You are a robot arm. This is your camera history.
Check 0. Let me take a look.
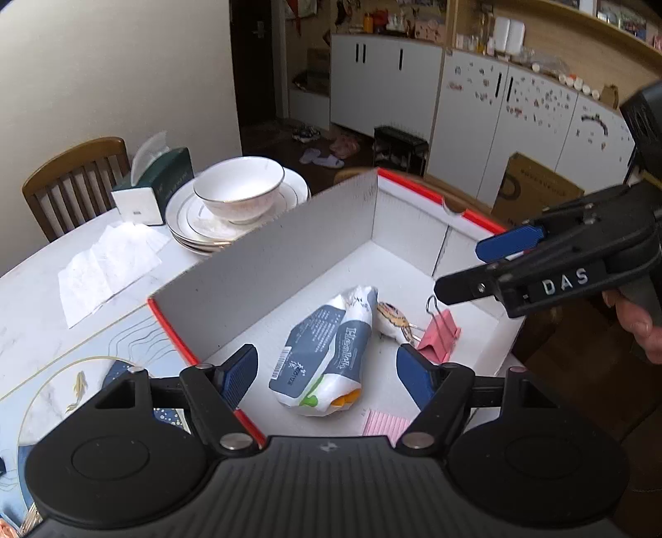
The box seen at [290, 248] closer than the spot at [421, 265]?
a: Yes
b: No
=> a
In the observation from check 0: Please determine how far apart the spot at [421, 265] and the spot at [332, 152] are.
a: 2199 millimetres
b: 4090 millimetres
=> a
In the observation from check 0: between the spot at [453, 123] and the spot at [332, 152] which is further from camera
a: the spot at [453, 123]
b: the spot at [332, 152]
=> b
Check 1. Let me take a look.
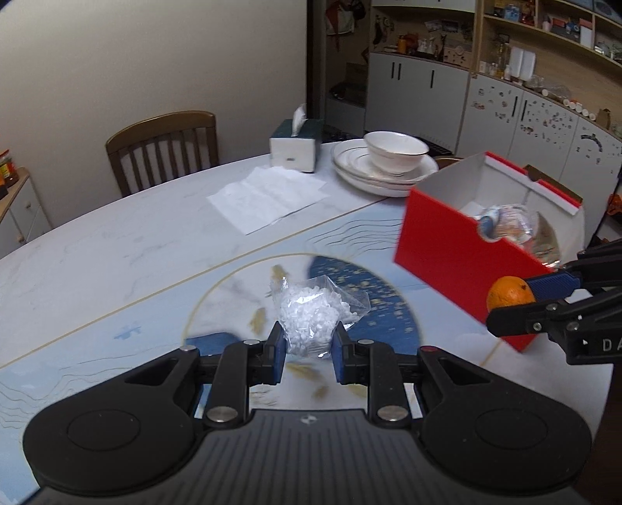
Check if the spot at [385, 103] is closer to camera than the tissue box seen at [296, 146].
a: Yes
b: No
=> b
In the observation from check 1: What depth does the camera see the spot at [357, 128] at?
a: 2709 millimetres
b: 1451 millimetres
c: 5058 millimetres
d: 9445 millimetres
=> a
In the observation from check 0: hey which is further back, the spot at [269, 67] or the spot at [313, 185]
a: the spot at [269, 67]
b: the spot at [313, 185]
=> a
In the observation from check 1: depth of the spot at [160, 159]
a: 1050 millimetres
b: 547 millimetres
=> a
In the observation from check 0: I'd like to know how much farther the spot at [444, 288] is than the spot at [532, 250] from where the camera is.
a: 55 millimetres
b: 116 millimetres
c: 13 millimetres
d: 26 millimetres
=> a
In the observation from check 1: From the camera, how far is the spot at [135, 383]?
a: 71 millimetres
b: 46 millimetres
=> a
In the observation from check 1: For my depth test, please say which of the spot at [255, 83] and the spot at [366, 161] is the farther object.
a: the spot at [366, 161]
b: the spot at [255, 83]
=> b
